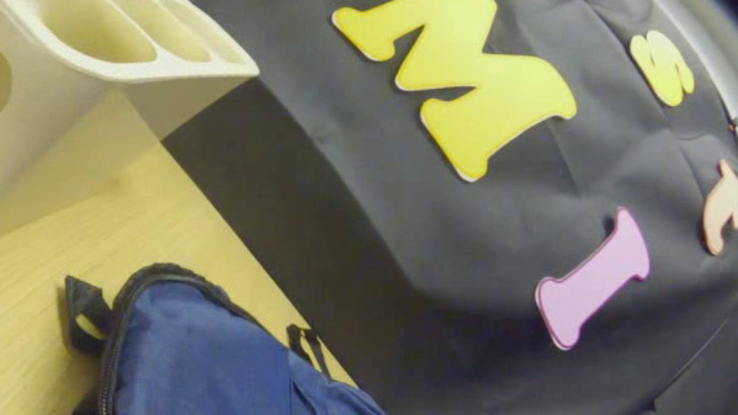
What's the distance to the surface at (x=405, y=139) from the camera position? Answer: 0.627 meters
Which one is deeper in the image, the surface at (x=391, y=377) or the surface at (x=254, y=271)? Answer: the surface at (x=391, y=377)
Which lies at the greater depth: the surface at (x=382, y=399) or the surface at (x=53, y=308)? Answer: the surface at (x=382, y=399)
